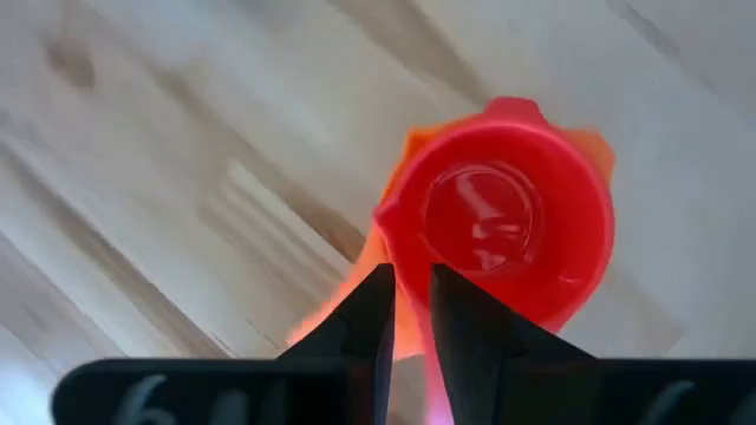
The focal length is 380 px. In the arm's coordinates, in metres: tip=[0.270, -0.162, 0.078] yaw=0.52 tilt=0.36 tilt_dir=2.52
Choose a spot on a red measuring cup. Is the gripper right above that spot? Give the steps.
Red measuring cup: pixel (508, 218)
Going straight down, the gripper lands at: (428, 249)
Error right in the image ~ 0.034 m
Error up in the image ~ 0.016 m
Image right, in the arm's axes = (cos(yaw), sin(yaw)) = (cos(0.52), sin(0.52)) = (0.868, 0.497)
Image up, in the arm's axes = (-sin(yaw), cos(yaw)) = (-0.497, 0.868)
Move = error right * image right + error up * image up = 0.034 * (0.868, 0.497) + 0.016 * (-0.497, 0.868) = (0.022, 0.031) m
New position = tip + move = (0.270, -0.162) + (0.022, 0.031) = (0.292, -0.131) m
Length of the move = sqrt(0.022**2 + 0.031**2) = 0.038 m
Lined up (within 0.02 m)? 0.038 >= 0.02, so no
